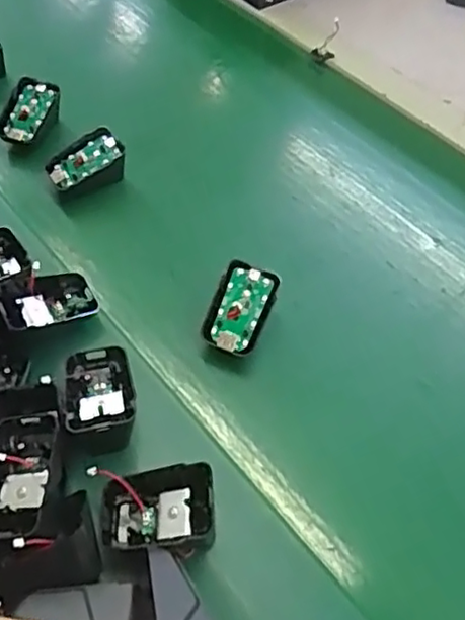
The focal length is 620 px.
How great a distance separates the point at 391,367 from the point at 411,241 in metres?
0.135

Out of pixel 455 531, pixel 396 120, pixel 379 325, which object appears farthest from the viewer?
pixel 396 120

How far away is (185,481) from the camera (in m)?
0.391

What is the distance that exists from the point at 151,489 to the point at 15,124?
14.54 inches

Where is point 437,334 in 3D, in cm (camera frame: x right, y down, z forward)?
(16.5, 1.9, 51.2)

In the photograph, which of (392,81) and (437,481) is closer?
(437,481)

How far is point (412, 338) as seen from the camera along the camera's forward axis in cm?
50.5

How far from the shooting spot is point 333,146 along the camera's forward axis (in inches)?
25.87

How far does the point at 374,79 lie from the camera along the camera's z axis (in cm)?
70.3

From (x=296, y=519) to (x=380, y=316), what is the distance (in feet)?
0.578

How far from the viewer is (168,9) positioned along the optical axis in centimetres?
82.6

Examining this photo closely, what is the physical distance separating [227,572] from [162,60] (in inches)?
25.94

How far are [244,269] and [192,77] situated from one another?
0.405 meters

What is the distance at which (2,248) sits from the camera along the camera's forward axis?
48.7cm

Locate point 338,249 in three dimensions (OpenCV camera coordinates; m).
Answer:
(0.094, -0.054, 0.549)

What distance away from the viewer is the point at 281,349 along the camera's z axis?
48.3 centimetres

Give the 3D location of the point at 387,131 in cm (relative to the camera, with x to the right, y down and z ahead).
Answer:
(17.0, -19.6, 66.8)

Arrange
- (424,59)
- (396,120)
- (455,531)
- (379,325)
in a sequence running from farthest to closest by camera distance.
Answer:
(424,59)
(396,120)
(379,325)
(455,531)

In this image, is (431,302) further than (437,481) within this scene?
Yes

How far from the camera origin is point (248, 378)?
1.550 ft

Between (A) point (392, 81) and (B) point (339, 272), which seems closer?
(B) point (339, 272)

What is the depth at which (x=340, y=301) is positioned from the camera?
0.515 meters

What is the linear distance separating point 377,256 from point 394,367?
10.9 cm
